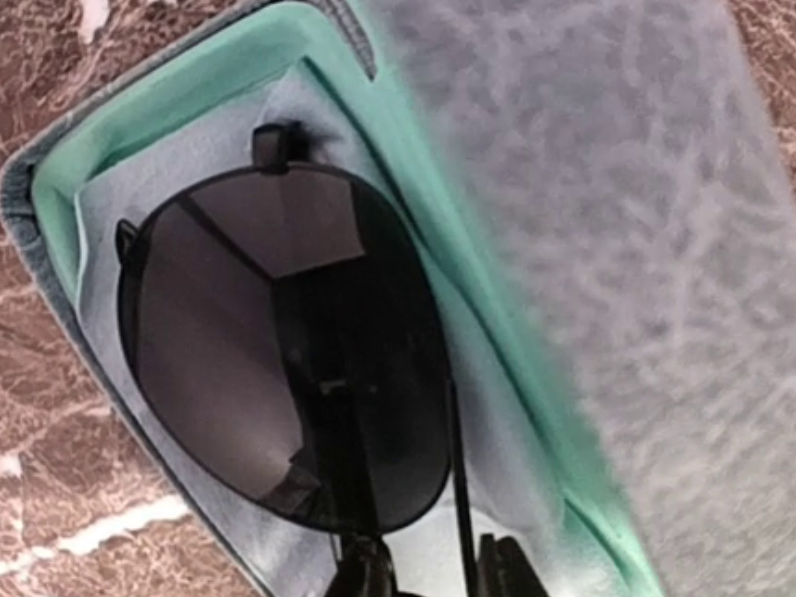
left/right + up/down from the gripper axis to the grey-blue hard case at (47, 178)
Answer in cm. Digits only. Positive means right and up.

-6.9, 5.4

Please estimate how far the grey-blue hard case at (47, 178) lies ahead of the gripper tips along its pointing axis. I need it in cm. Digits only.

3.1

